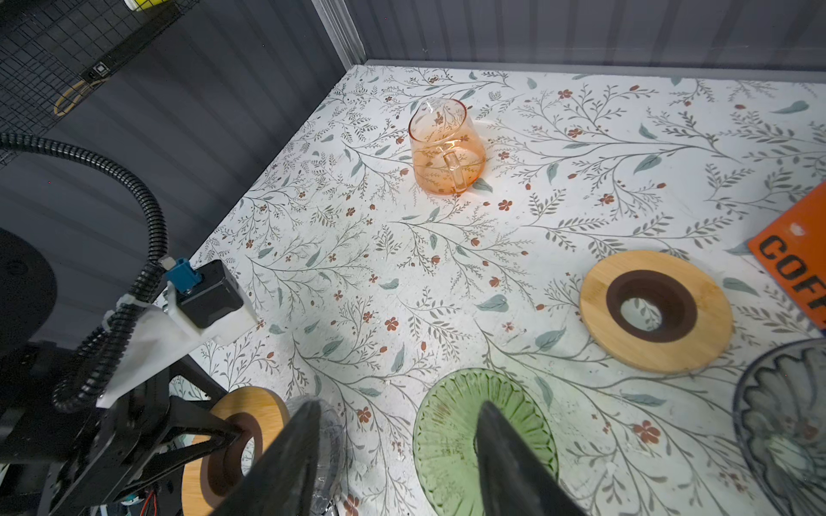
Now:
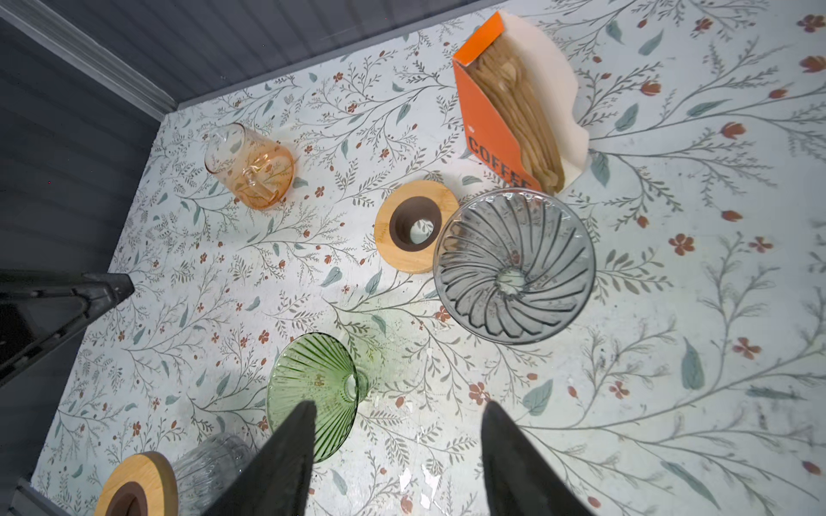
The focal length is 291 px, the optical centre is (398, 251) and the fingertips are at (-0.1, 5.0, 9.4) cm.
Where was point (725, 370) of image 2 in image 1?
out of view
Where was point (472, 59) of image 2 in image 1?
out of view
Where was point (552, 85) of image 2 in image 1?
out of view
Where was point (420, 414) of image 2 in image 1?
out of view
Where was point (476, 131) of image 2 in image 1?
[804, 238]
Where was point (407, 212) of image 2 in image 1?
[636, 284]
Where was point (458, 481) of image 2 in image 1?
out of view
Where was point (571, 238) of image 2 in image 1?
out of view
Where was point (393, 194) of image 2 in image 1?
[615, 253]
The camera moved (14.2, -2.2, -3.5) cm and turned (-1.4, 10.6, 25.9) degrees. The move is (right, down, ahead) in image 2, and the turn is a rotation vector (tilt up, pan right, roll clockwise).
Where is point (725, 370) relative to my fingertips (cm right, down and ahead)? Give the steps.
In image 1: out of view, so can't triangulate
Depth ≈ 21.0 cm
Right of the camera ≈ 23.8 cm
Down from the camera ≈ 8.1 cm
Offset = (right, down, depth) − fingertips = (23.8, 8.1, 21.0) − (-0.1, 5.0, 9.4) = (23.9, 3.1, 11.6) cm
Would the fingertips close on that exact spot? no
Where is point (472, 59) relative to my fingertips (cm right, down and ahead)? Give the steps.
In image 1: out of view, so can't triangulate
Depth ≈ 24.0 cm
Right of the camera ≈ 6.1 cm
Down from the camera ≈ -14.9 cm
Offset = (right, down, depth) − fingertips = (6.1, -14.9, 24.0) − (-0.1, 5.0, 9.4) = (6.2, -19.9, 14.6) cm
Would the fingertips close on that exact spot? no
